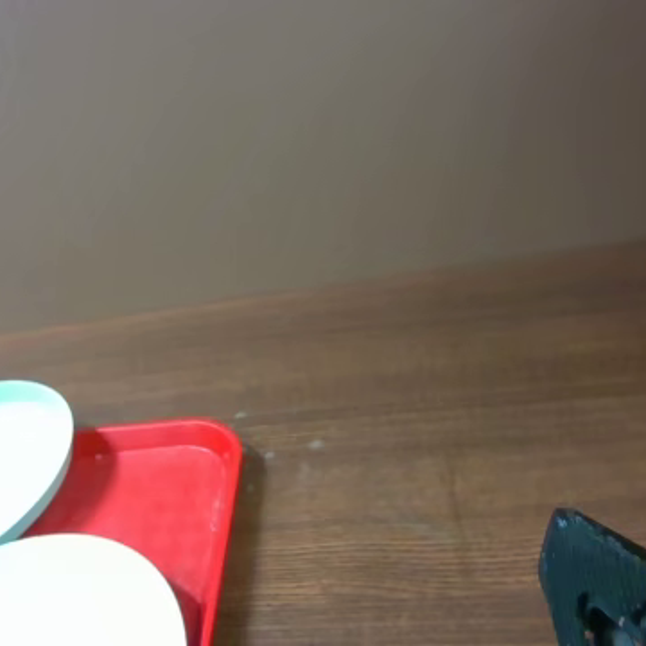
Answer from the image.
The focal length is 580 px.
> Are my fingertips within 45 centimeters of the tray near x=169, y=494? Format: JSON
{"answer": true}
